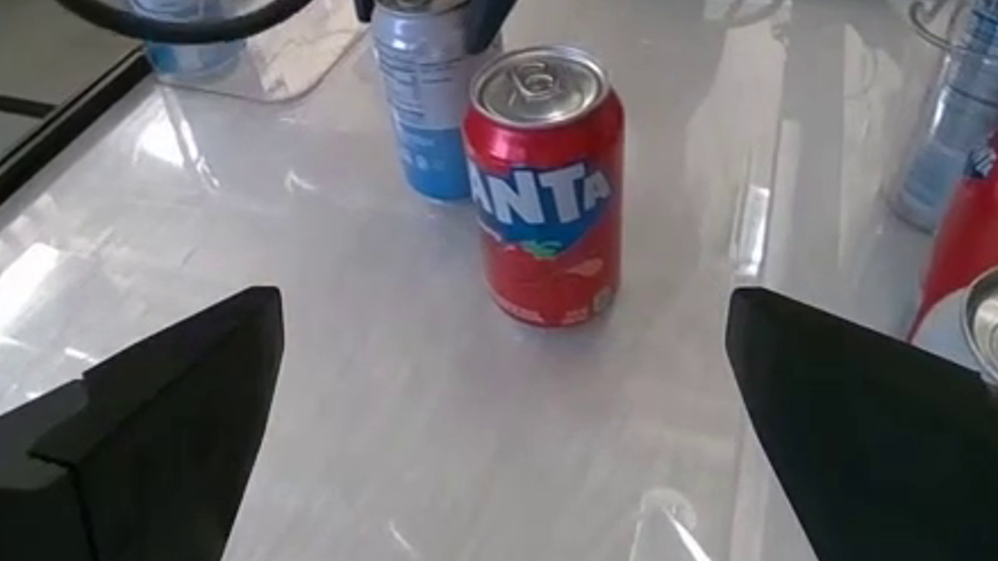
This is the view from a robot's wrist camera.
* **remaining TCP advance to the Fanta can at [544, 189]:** 168 millimetres.
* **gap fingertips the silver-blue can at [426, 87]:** 275 millimetres.
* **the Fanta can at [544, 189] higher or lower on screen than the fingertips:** Higher.
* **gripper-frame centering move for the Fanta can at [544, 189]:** Right 26 millimetres, down 38 millimetres.
